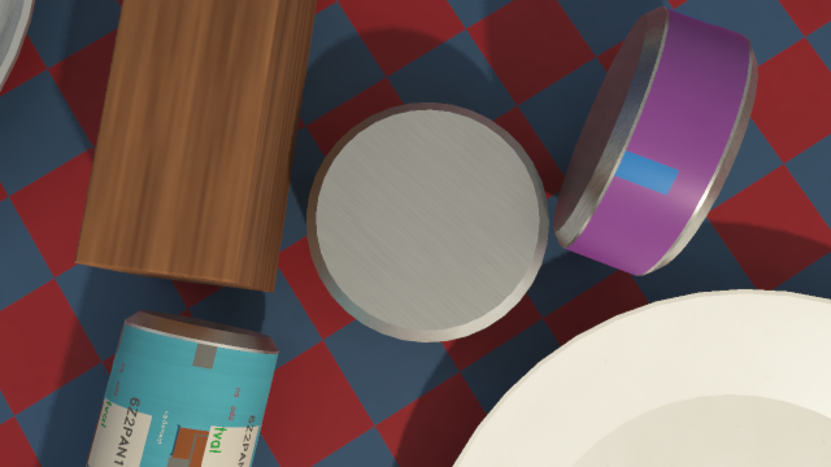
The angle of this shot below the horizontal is 83°.
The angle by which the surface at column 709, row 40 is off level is 35°.
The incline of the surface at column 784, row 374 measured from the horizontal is 25°.
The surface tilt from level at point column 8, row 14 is 27°.
